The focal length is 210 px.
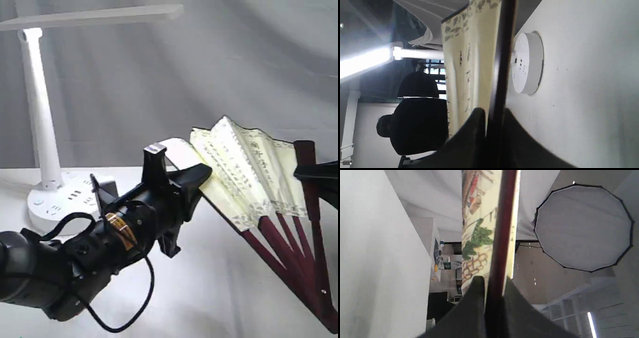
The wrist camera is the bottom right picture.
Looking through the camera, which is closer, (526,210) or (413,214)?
(413,214)

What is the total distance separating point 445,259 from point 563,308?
12.319 feet

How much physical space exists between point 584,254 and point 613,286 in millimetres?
2100

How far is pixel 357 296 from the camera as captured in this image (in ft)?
0.876

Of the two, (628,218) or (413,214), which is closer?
(413,214)

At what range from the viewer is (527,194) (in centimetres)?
166.5

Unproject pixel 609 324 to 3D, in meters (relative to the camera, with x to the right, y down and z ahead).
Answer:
(2.004, 1.369, 3.477)

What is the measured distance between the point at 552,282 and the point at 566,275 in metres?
0.488

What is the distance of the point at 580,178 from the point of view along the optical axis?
2.863m

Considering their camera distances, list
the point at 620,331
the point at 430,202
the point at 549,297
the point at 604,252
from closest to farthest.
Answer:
the point at 430,202 → the point at 604,252 → the point at 620,331 → the point at 549,297

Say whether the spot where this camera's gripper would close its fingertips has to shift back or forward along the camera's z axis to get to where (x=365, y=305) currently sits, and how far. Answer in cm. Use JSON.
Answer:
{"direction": "forward", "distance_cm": 16.5}

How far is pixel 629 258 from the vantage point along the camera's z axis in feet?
9.769

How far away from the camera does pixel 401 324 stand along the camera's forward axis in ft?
1.397

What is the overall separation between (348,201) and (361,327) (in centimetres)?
16.3

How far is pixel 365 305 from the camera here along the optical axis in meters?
0.288

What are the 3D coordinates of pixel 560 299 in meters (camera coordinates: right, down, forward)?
(1.528, 1.203, 4.411)

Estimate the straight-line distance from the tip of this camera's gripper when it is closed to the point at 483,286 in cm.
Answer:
2.0

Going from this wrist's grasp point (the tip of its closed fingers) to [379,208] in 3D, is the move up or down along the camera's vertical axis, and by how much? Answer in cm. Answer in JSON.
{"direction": "up", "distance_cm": 8.2}

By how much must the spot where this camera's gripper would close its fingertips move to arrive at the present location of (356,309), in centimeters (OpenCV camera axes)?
(-16.5, 5.5, 14.4)

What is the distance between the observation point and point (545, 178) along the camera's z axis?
5.189 ft

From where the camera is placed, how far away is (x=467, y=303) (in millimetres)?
86

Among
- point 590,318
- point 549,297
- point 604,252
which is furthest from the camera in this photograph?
point 549,297

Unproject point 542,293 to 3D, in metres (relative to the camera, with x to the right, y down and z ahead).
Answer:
(1.273, 1.189, 4.818)

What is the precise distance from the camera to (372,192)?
1.032 feet

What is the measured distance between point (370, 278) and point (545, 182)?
1537 mm

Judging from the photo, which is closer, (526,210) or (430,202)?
(430,202)

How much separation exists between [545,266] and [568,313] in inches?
42.24
